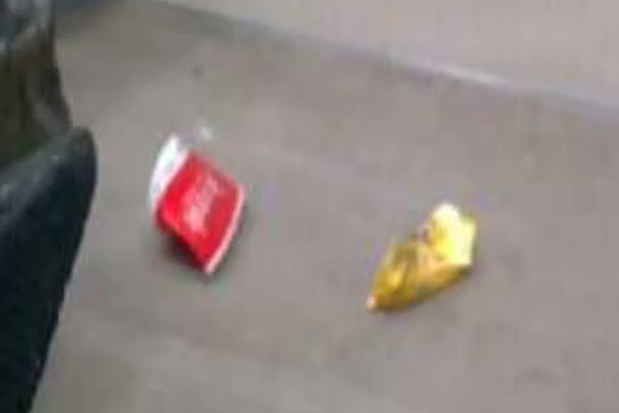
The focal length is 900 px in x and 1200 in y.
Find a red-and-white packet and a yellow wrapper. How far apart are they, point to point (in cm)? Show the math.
Red-and-white packet: pixel (199, 201), depth ≈ 96.4 cm
Yellow wrapper: pixel (437, 256), depth ≈ 99.4 cm
Gap in the image plane ≈ 26.1 cm
Depth gap = 99.4 - 96.4 = 3.0 cm
Distance = sqrt(gap in the image plane^2 + depth gap^2) = sqrt(26.1^2 + 3.0^2) = 26.3 cm
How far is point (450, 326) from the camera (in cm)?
93.5
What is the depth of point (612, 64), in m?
1.547
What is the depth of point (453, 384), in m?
0.853
